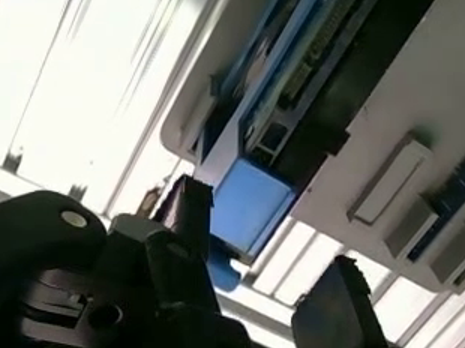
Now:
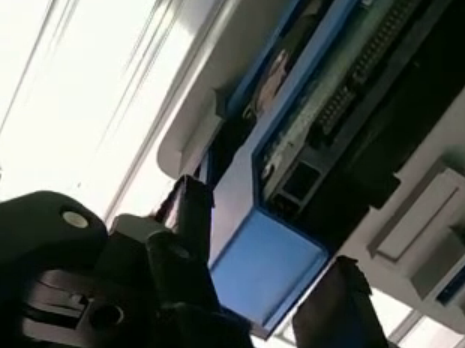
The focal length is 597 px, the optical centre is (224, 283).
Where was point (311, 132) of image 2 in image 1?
[280, 99]
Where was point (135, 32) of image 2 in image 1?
[140, 26]
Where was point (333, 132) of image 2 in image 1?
[297, 97]
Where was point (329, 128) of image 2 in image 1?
[293, 94]
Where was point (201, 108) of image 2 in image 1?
[198, 90]
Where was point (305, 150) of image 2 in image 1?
[275, 112]
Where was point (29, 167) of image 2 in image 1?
[48, 147]
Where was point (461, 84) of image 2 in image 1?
[390, 58]
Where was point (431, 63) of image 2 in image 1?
[367, 43]
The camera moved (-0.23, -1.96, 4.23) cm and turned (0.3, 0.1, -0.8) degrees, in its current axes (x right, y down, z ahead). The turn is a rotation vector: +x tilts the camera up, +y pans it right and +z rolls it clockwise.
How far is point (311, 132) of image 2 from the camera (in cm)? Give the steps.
In image 1: (280, 99)
Lens distortion: small
Corrected for the turn = (280, 99) rotated by (-0.3, -0.1, 0.8) degrees = (281, 103)
Parallax in x = 281 − 311 = -30 px
Pixels from centre = 281 − 224 = 57 px
Depth = (focal length × move right − pixels from centre × move ahead) / parallax = (597 × (-0.23) − 57 × 4.23) / (-30) = (-137.31 − 241.11) / (-30) = -378.42 / (-30) = 12.6 cm
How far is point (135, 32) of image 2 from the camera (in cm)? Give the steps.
In image 1: (140, 26)
Lens distortion: small
Corrected for the turn = (140, 26) rotated by (-0.3, -0.1, 0.8) degrees = (143, 28)
Parallax in x = 143 − 135 = 8 px, too small to triangulate
Depth ≈ 26.3 cm
